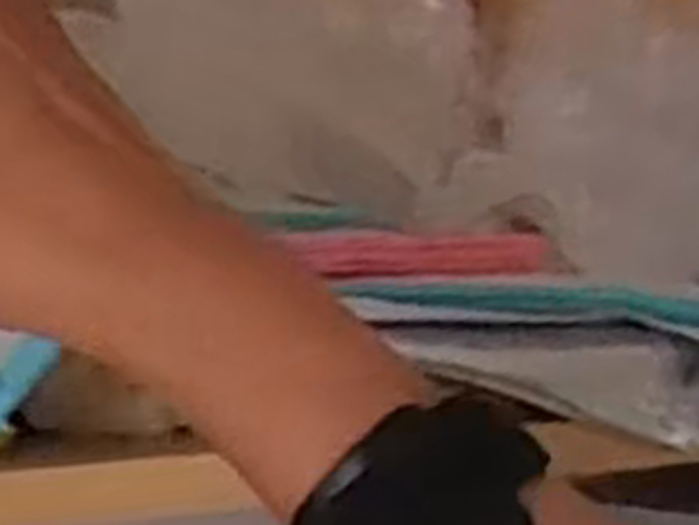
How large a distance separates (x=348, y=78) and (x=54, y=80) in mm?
294

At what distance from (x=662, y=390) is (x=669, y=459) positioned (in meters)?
0.027

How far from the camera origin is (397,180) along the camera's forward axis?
2.155 feet

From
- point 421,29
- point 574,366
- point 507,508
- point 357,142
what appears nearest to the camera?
point 507,508

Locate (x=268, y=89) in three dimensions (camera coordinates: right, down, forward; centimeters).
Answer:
(-3.1, -6.5, 65.8)

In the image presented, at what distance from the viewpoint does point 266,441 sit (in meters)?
0.341

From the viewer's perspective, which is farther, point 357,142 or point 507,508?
point 357,142

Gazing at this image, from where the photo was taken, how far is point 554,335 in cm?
58.2

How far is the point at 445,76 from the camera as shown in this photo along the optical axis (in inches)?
29.83

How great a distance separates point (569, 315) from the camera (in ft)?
1.879

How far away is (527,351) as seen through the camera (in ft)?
1.891

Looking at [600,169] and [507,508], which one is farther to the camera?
[600,169]

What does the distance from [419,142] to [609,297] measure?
0.120 m

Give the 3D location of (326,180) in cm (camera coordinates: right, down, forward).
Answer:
(-0.9, -3.1, 66.5)

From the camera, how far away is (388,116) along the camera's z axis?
26.05 inches

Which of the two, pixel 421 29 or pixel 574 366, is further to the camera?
pixel 421 29

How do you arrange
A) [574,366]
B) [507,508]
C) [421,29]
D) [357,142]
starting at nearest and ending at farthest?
1. [507,508]
2. [574,366]
3. [357,142]
4. [421,29]

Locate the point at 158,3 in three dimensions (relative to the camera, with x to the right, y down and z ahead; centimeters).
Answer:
(-6.9, -9.4, 62.6)

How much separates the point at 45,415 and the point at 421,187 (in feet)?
0.539

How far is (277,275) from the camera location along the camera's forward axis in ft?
1.172

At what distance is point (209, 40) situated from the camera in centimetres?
64.1

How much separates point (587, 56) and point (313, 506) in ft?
1.357

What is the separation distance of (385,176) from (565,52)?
116 mm
